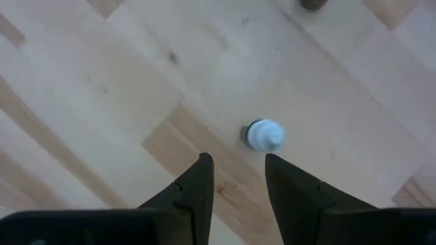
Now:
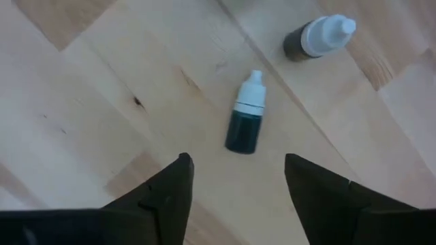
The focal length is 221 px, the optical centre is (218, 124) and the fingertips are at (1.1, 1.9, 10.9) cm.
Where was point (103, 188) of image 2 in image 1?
[141, 145]
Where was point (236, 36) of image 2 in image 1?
out of view
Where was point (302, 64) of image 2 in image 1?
[319, 13]
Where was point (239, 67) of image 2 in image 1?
[261, 20]
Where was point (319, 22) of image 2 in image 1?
out of view
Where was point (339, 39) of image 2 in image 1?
out of view
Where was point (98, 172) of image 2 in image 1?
[136, 128]
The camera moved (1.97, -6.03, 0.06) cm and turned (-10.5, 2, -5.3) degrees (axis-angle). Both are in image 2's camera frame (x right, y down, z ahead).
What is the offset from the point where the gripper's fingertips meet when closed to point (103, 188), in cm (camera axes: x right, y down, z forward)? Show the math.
Match in image 1: (141, 145)
Lens distortion: small
Without the rotation = (141, 145) rotated by (10.5, -2, 5.3) degrees = (132, 97)
Disparity in y = 97 - 188 = -91 px
Pixels from centre = 97 - 124 = -27 px
Depth = (focal length × move down - pixels from centre × move ahead) / disparity = (221 × (-6.03) - (-27) × 0.06) / (-91) = (-1332.63 - (-1.62)) / (-91) = -1331.01 / (-91) = 14.6 cm
Right of the camera = (x - centre x) × depth / focal length = (103 - 218) × 14.6 / 221 = -7.6 cm
Down from the camera = (y - centre y) × depth / focal length = (188 - 124) × 14.6 / 221 = 4.2 cm
Offset = (right, down, depth) - fingertips = (-7.6, 4.2, 14.6) - (1.1, 1.9, 10.9) = (-8.7, 2.3, 3.7) cm
Between the fingers? no
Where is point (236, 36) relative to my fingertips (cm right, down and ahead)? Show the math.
Match in image 1: out of view, so can't triangulate
Estimated depth ≈ 13.3 cm
Right of the camera = (x - centre x) × depth / focal length = (236 - 218) × 13.3 / 221 = 1.1 cm
Down from the camera = (y - centre y) × depth / focal length = (36 - 124) × 13.3 / 221 = -5.3 cm
Offset = (right, down, depth) - fingertips = (1.1, -5.3, 13.3) - (1.1, 1.9, 10.9) = (0.0, -7.2, 2.4) cm
Between the fingers? no
